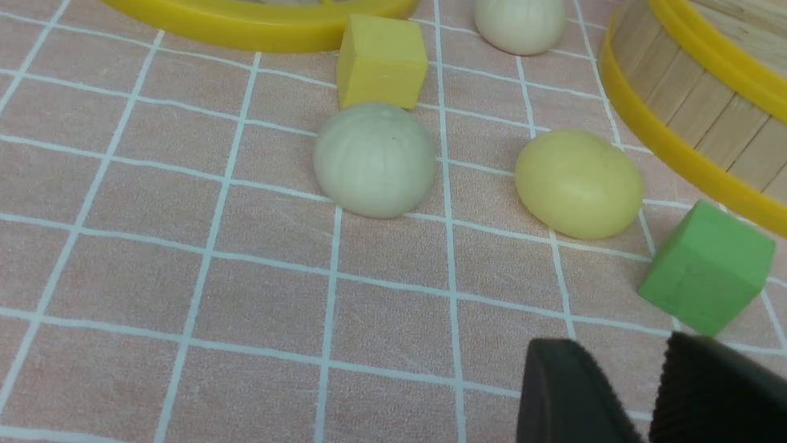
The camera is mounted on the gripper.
How much is the width of the yellow bun at (579,183)?
[1] 58 millimetres
[2] 106 millimetres

1

Report the depth value at the white bun at (375,159).
[1] 292 millimetres
[2] 178 millimetres

1

